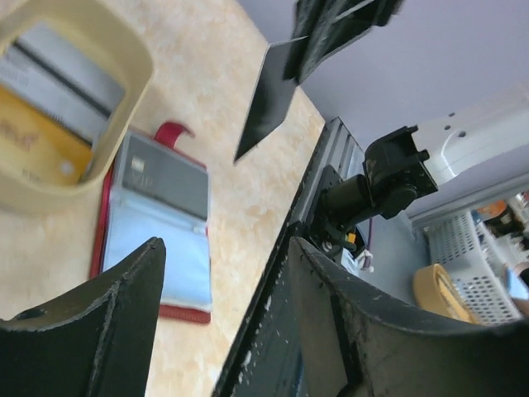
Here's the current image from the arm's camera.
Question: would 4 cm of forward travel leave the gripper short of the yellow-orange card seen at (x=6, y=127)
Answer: yes

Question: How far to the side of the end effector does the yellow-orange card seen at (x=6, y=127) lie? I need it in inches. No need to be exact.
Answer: left: 5 in

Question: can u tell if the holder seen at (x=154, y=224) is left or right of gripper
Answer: left

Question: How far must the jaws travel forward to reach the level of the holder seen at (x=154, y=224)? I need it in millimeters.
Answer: roughly 85 mm

